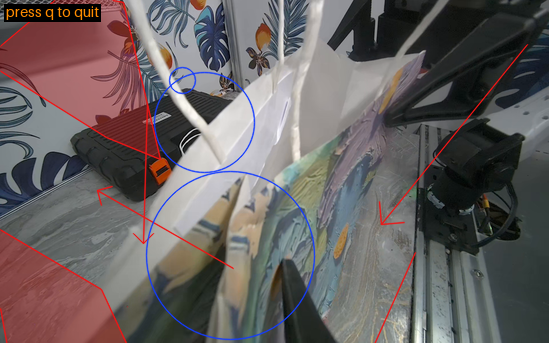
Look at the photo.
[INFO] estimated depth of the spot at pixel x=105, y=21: 47 cm
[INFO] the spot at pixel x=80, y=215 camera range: 39 cm
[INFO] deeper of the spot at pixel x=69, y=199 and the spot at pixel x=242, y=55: the spot at pixel x=242, y=55
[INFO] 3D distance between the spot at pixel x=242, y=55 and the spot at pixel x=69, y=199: 73 cm
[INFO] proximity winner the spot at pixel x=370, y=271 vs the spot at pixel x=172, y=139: the spot at pixel x=370, y=271
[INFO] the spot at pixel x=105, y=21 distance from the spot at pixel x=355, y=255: 73 cm
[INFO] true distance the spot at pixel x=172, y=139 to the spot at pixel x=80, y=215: 22 cm
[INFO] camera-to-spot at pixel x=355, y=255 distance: 31 cm
